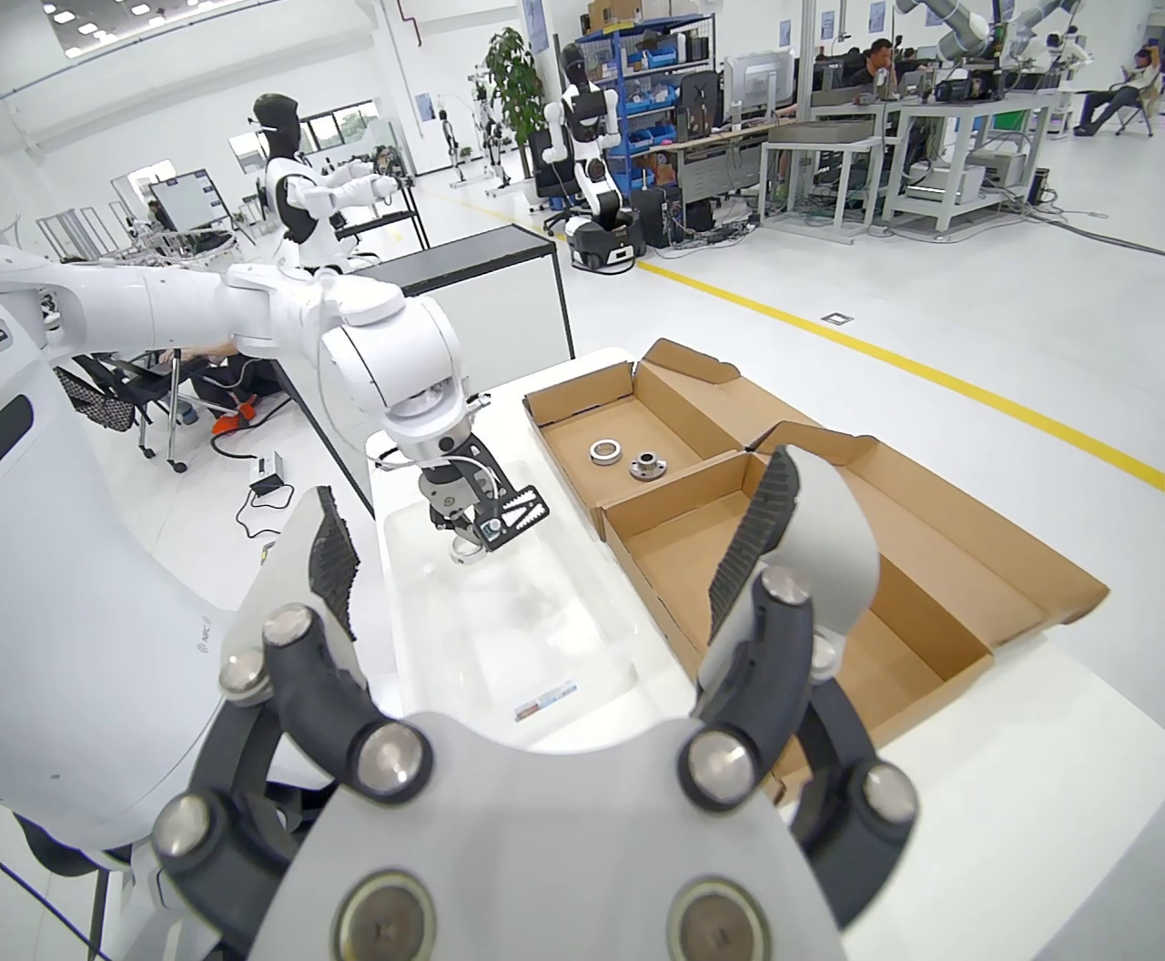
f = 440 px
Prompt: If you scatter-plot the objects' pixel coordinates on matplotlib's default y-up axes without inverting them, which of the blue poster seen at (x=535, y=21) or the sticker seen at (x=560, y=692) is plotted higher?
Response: the sticker

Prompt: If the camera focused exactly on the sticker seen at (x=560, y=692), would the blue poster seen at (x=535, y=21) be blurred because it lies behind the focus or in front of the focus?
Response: behind the focus

